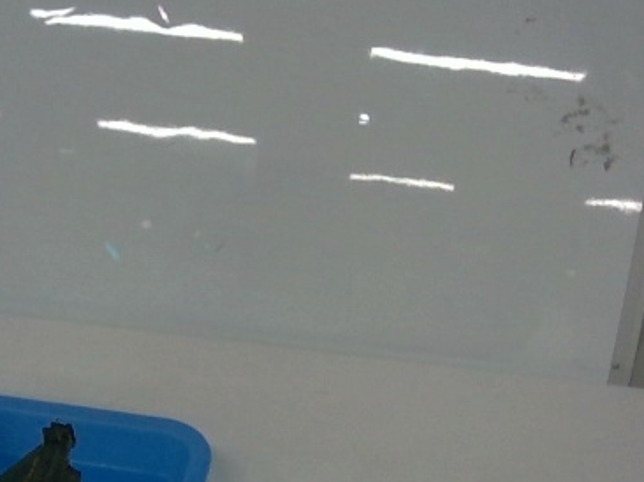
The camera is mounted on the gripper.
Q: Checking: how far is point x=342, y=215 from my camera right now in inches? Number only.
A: 24.1
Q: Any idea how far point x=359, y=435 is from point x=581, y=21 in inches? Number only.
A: 14.9
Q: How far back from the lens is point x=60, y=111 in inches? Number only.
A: 23.6
